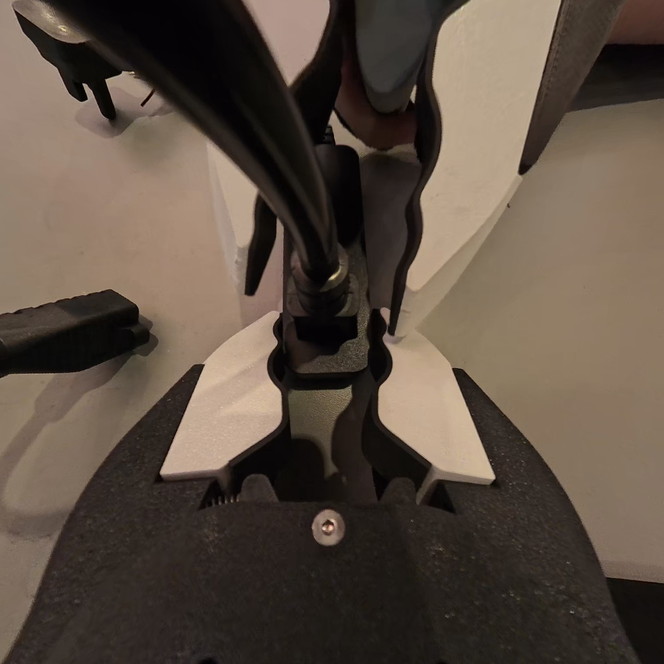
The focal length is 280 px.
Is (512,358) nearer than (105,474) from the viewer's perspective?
No

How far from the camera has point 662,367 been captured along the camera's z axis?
0.471ft

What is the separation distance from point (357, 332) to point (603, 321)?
0.14 m

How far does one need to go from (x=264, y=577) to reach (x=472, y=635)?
31mm

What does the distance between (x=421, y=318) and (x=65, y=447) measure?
17.0 centimetres

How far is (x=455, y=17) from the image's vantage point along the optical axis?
6.6 centimetres

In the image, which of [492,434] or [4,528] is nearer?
[492,434]

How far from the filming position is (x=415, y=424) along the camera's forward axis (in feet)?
0.24

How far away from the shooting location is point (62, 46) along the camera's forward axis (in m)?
0.13

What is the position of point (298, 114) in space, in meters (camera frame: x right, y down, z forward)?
(-0.005, -0.032, 0.041)

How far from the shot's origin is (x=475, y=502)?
0.06m

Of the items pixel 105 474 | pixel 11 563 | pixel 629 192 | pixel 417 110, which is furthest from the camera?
pixel 629 192

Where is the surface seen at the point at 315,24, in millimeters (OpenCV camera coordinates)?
(-4, -78, 70)

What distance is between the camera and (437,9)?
3.13 inches

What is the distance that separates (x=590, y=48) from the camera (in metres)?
0.06

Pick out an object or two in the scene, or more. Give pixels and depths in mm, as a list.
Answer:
- plug [325, 287]: 85 mm

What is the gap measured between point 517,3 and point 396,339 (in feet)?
0.30

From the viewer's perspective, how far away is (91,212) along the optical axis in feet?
0.53
